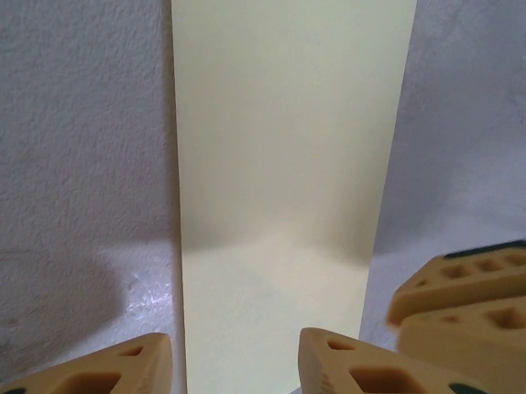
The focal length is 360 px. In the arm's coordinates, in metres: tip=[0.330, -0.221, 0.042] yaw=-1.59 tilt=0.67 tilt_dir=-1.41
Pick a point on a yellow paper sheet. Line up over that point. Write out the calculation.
Yellow paper sheet: at (289, 83)
Where the gripper would land: (182, 302)
Offset right in the image ≈ 0.040 m
Offset up in the image ≈ 0.065 m
Image right, in the arm's axes = (cos(yaw), sin(yaw)) = (cos(-1.59), sin(-1.59)) = (-0.019, -1.000)
Image up, in the arm's axes = (-sin(yaw), cos(yaw)) = (1.000, -0.019)
Move = offset right · image right + offset up · image up = 0.040 · (-0.019, -1.000) + 0.065 · (1.000, -0.019) = (0.064, -0.041) m
New position = tip + move = (0.330, -0.221) + (0.064, -0.041) = (0.394, -0.262) m
Distance to move = √(0.064² + (-0.041)²) = 0.076 m
Lined up to begin with (within 0.02 m)? 0.076 ≥ 0.02, so no
